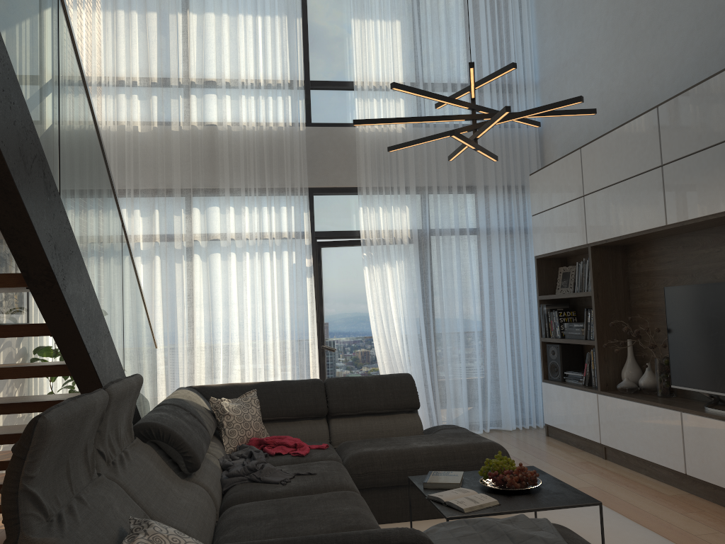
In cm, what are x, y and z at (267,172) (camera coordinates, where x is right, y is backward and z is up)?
(-91, -597, 95)

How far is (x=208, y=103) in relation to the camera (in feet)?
20.0

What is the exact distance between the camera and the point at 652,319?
4.75m

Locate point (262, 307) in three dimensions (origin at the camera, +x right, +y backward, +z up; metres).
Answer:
(-0.94, -5.90, -0.33)

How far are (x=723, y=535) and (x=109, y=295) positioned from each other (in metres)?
3.30

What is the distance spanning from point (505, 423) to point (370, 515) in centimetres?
394

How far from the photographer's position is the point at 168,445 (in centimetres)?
278

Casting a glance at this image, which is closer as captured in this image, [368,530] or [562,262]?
[368,530]

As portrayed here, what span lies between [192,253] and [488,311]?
291 centimetres

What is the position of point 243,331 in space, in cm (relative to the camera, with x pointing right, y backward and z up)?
(-110, -581, -55)

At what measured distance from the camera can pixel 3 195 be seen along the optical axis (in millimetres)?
1793

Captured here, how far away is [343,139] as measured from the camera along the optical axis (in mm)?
6303

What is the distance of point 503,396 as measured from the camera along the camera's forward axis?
6193 millimetres

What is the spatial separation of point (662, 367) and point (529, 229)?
2257 mm

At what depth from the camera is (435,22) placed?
6.36 metres

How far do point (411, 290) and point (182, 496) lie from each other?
3818mm

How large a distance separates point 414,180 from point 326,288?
142 centimetres

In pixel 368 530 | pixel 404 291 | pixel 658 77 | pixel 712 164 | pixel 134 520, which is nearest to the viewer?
pixel 368 530

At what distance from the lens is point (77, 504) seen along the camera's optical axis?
5.88ft

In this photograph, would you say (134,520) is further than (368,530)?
Yes

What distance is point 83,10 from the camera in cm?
584

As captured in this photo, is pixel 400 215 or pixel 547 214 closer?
pixel 547 214

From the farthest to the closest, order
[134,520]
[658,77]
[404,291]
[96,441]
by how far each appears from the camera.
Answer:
[404,291] > [658,77] > [96,441] > [134,520]
